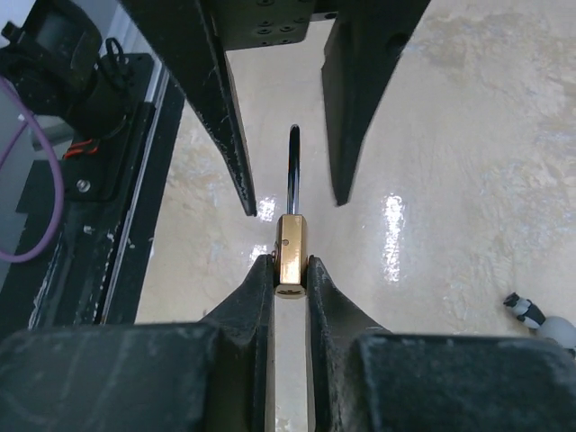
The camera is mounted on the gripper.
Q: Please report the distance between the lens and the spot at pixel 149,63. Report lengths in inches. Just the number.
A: 17.2
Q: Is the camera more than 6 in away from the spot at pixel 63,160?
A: yes
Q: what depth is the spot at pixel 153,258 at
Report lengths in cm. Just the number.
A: 35.7
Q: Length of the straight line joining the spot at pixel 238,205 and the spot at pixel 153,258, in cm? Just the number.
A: 10.1
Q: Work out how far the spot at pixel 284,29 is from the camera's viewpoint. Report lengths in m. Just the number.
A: 0.152
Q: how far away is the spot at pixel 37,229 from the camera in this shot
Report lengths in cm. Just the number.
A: 37.6
